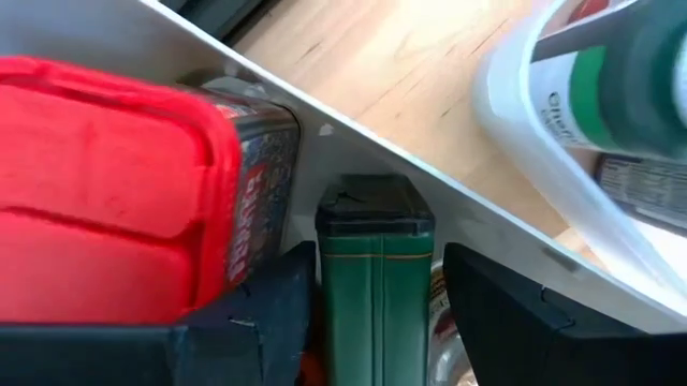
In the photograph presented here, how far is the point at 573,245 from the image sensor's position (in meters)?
0.146

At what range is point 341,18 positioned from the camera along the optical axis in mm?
126

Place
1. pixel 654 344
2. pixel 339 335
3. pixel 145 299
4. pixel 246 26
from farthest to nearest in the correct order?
pixel 246 26, pixel 339 335, pixel 145 299, pixel 654 344

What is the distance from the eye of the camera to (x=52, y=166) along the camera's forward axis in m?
0.056

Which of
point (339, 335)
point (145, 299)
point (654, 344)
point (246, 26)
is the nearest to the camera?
point (654, 344)

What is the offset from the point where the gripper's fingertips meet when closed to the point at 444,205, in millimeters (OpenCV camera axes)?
(29, -15, 29)

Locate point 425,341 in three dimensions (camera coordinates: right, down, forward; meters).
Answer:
(0.021, 0.038, 0.091)

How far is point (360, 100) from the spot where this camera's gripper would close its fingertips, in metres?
0.061

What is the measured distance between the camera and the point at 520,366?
0.218ft

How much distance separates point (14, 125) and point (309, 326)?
77 mm

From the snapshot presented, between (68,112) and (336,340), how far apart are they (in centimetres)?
7.4

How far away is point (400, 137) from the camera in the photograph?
0.448ft

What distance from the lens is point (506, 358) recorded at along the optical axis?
0.072 metres

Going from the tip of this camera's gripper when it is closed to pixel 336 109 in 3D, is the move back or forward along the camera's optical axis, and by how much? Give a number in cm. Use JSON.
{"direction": "forward", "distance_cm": 2.4}

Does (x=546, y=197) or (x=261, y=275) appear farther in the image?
(x=546, y=197)

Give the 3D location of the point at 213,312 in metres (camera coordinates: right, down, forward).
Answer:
(-0.024, 0.021, 0.063)

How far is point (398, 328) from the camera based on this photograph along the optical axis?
89 mm

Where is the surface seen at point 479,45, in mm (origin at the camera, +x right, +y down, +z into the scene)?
(49, -56, 127)

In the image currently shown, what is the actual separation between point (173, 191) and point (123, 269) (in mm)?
17

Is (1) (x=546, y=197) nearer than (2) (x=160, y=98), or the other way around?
(2) (x=160, y=98)

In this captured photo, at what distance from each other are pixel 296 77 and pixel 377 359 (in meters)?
0.100

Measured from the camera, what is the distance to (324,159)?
13.6cm

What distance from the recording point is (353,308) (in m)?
0.087

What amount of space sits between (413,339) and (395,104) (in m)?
0.085

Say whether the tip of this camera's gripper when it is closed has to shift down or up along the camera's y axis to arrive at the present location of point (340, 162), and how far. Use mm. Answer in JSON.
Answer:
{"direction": "up", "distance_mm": 32}

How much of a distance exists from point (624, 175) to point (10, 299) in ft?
0.571

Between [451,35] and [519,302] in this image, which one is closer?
[519,302]
